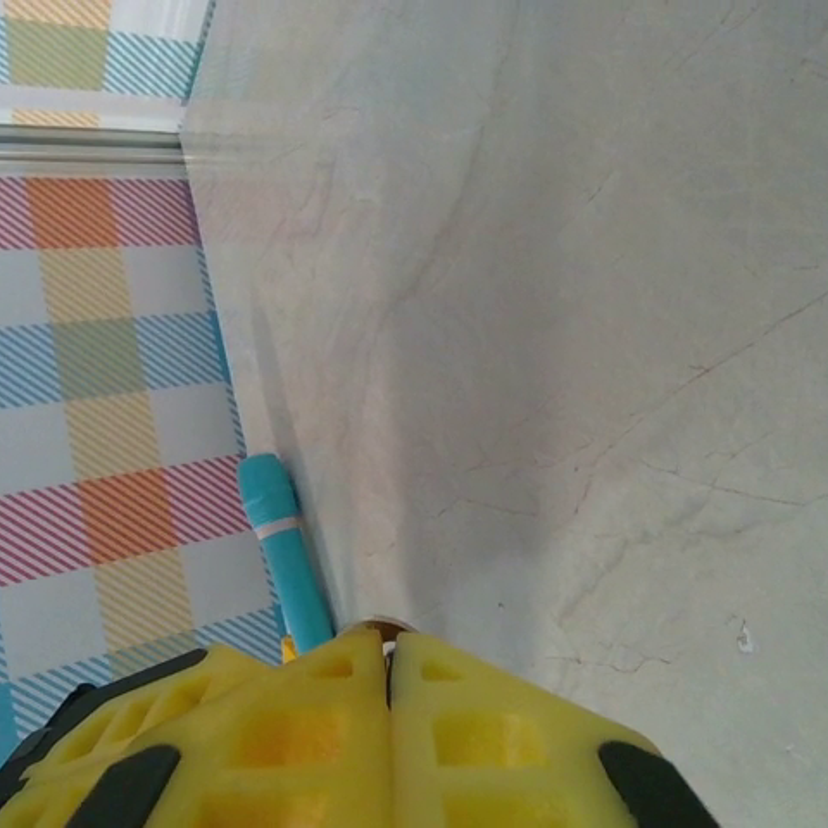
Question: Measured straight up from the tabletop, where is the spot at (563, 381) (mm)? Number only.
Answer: 0

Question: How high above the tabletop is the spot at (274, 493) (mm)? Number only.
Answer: 23

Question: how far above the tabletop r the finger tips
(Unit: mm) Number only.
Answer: 164

